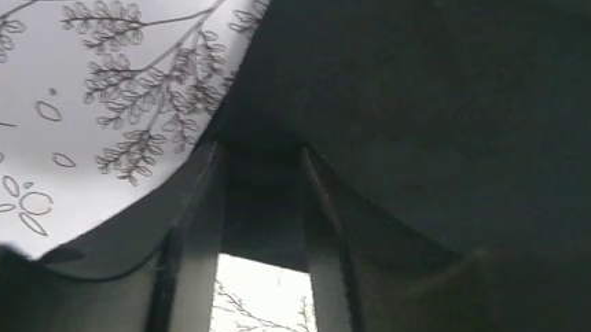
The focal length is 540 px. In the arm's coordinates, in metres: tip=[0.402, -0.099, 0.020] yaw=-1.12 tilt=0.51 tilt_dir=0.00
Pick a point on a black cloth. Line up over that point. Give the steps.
Black cloth: at (485, 41)
Spot straight below the gripper: (254, 148)
Error right in the image ≈ 0.065 m
Error up in the image ≈ 0.029 m
Image right, in the arm's axes = (cos(yaw), sin(yaw)) = (cos(-1.12), sin(-1.12)) = (0.436, -0.900)
Image up, in the arm's axes = (-sin(yaw), cos(yaw)) = (0.900, 0.436)
Move = error right × image right + error up × image up = 0.065 × (0.436, -0.900) + 0.029 × (0.900, 0.436) = (0.054, -0.046) m
Goal = tip + move = (0.402, -0.099) + (0.054, -0.046) = (0.456, -0.145) m
Distance to move = √(0.054² + (-0.046)²) = 0.071 m
Lined up already (within 0.02 m)? 0.071 ≥ 0.02, so no
